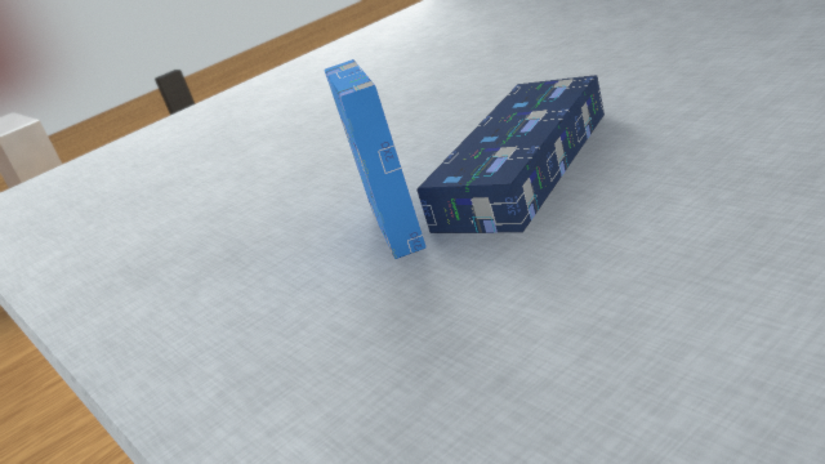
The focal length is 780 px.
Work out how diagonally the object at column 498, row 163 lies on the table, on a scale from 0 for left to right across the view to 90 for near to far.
62°.
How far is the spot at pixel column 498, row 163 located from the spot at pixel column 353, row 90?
11.6 centimeters.
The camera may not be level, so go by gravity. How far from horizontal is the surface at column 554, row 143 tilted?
89°.
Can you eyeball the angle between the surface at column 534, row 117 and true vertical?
90°.
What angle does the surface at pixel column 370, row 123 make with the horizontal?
90°.
